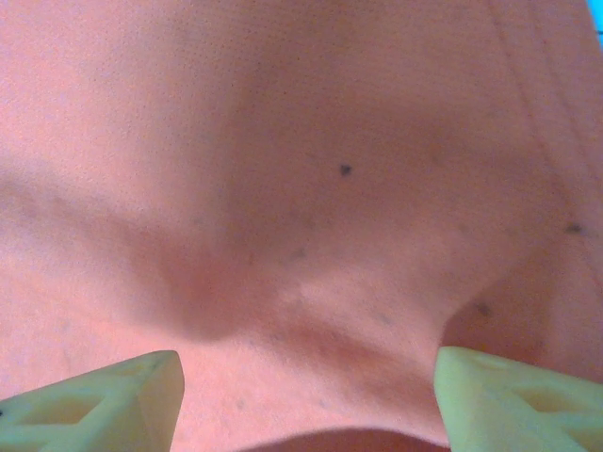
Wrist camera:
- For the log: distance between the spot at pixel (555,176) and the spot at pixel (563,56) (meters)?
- 0.024 meters
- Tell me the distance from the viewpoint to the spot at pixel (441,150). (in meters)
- 0.084 meters
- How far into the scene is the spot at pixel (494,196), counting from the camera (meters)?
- 0.083 meters
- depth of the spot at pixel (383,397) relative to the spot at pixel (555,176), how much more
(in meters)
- 0.025 meters
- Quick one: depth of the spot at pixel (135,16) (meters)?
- 0.096 meters
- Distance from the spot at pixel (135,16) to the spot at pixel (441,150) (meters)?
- 0.086 meters
